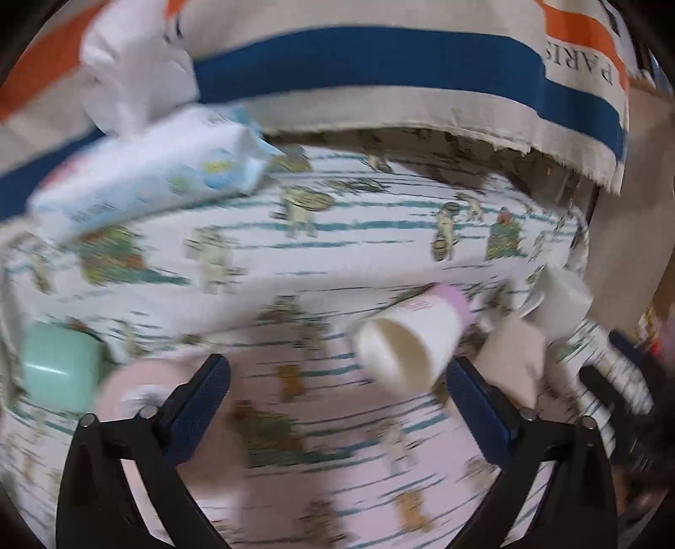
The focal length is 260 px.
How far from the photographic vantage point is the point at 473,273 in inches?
10.52

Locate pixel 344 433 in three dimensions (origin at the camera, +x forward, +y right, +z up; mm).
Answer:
(185, 7, -122)

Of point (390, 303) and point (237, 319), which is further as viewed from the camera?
point (390, 303)

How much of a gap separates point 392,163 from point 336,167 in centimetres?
7.2

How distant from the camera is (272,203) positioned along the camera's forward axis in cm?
17.4

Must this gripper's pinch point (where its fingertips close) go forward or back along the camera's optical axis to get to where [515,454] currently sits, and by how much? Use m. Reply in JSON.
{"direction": "back", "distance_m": 0.082}

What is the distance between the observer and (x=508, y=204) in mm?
245

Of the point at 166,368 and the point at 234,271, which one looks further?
the point at 234,271

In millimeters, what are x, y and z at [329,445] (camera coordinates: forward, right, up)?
(175, -5, -128)

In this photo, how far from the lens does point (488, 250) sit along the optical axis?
24.9cm

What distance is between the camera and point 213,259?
0.171 meters

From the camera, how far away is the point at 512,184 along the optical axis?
1.079 ft

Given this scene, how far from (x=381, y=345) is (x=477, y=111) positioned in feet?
0.785

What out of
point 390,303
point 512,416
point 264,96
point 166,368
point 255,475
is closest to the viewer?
point 512,416

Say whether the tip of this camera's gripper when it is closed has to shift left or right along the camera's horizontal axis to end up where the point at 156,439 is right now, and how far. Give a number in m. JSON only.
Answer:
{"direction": "left", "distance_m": 0.053}

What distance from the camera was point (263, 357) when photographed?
0.239 meters

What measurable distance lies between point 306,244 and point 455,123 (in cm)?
17.3

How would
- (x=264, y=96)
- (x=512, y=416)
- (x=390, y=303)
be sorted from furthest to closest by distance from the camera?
(x=390, y=303)
(x=264, y=96)
(x=512, y=416)

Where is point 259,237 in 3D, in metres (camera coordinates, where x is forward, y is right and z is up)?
(0.175, -0.054, 0.032)

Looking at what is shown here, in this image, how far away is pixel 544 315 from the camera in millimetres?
205

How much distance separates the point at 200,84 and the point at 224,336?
23.8 centimetres

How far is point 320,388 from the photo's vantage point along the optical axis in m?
0.218

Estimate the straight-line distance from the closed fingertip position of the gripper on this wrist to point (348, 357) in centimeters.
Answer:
12.7

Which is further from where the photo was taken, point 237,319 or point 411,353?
point 411,353

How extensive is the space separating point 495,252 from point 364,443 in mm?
241

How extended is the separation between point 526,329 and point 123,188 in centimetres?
34.9

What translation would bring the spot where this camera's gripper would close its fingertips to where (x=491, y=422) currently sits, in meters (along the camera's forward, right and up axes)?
(-0.066, 0.051, -0.011)
